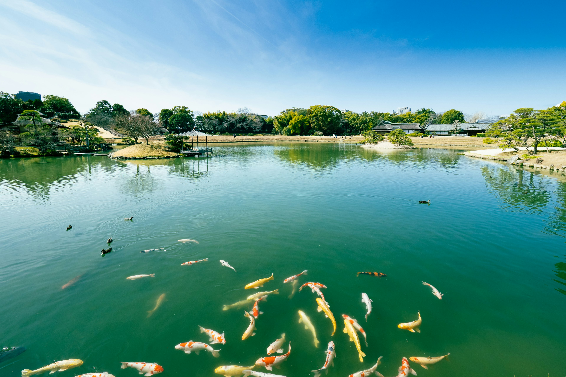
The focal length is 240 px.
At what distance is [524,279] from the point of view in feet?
21.7

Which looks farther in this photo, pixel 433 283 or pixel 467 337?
pixel 433 283

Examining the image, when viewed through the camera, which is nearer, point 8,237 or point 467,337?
point 467,337

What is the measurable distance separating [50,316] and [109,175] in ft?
60.6

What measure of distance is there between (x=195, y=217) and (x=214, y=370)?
733 cm

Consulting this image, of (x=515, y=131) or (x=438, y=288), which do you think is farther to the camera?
(x=515, y=131)

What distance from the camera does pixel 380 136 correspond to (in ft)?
180

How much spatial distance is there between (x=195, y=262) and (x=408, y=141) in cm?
5132

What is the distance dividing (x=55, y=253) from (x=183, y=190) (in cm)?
785

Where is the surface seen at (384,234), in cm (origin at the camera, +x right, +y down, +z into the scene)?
(383, 175, 914)

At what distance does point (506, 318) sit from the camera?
534 cm

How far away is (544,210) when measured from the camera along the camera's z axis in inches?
468

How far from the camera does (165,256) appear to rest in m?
7.69

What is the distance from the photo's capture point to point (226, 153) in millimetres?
39156

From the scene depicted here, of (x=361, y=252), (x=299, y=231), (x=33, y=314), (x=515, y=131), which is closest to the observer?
(x=33, y=314)

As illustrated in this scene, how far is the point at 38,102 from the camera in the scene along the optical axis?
208 feet

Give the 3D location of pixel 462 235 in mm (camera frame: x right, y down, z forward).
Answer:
(6741, 1781, 9109)

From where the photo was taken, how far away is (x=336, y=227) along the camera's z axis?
32.1ft

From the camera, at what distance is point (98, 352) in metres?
4.53

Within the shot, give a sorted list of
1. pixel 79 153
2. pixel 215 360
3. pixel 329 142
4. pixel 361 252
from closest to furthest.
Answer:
pixel 215 360, pixel 361 252, pixel 79 153, pixel 329 142

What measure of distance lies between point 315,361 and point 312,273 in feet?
8.40

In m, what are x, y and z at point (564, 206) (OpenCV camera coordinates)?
(14.56, 0.93, 12.54)

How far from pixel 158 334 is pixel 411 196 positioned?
1381cm
